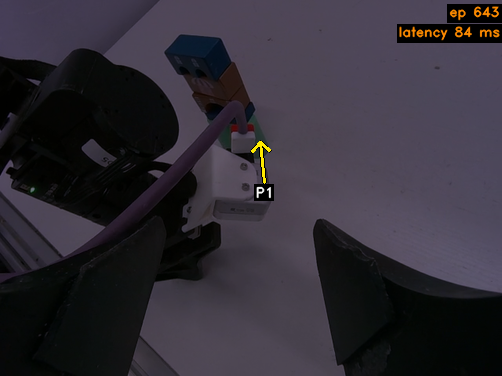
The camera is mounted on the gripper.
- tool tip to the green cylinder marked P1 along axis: 222 mm
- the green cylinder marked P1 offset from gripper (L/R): right 17 mm
